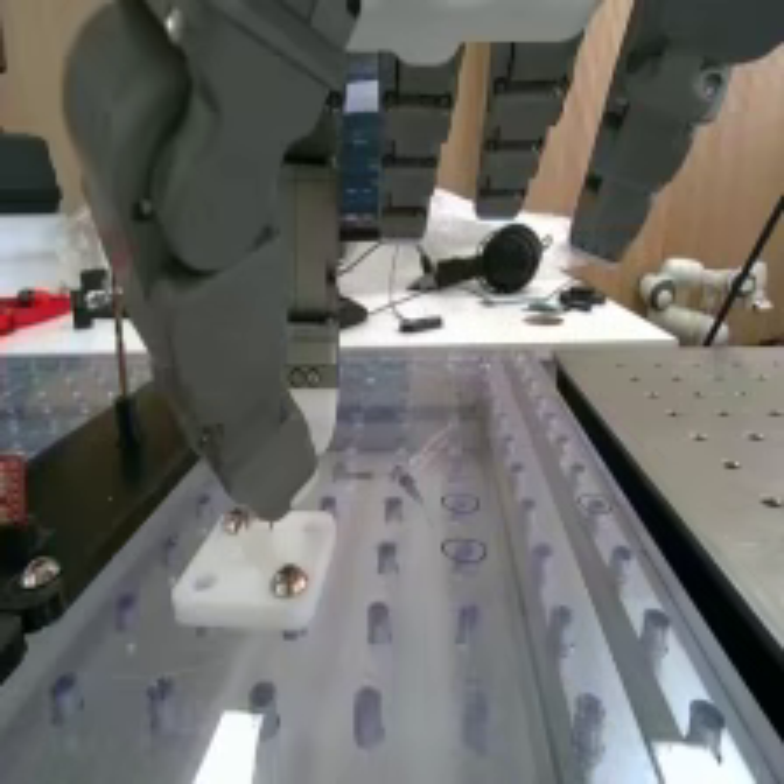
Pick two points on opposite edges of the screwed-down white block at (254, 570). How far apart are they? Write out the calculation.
Physical size ≈ 4.0 cm
Edges: (187, 570), (327, 570)
Size in the image = 327 − 187 = 140 px
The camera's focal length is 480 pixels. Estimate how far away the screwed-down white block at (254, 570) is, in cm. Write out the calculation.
Distance from the camera = focal length × physical size / size in the image = 480 × 4.0 / 140 = 13.7 cm
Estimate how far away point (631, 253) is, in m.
2.307
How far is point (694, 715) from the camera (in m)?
0.103
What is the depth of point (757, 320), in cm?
238.3
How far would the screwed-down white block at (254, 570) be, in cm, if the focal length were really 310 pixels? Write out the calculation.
Distance from the camera = focal length × physical size / size in the image = 310 × 4.0 / 140 = 8.9 cm
